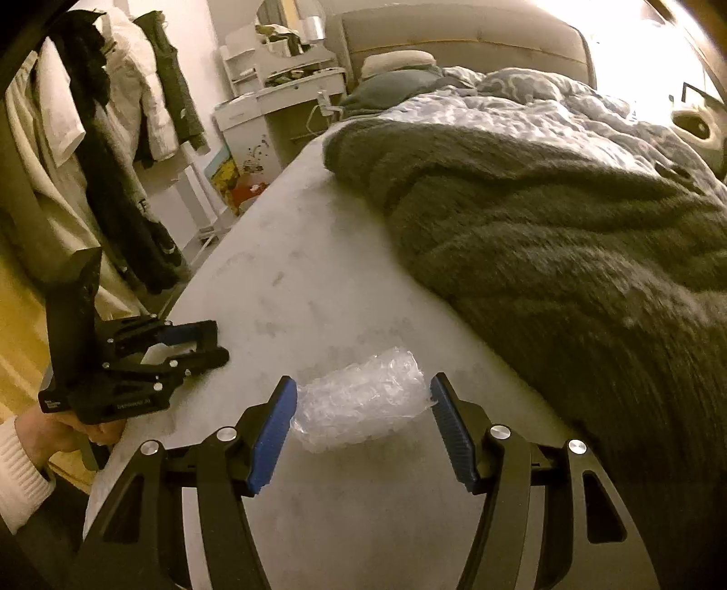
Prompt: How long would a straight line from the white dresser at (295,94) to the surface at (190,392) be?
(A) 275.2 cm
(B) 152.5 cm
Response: B

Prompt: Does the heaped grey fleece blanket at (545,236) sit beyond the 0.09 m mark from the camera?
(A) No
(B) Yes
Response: B

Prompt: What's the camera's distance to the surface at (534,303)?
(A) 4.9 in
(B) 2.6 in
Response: A

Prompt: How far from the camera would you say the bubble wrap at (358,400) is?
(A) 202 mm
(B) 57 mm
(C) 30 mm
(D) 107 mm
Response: D

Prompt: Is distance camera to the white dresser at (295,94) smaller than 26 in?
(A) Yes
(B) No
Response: B

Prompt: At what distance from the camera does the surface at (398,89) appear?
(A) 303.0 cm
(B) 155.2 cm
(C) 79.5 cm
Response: C

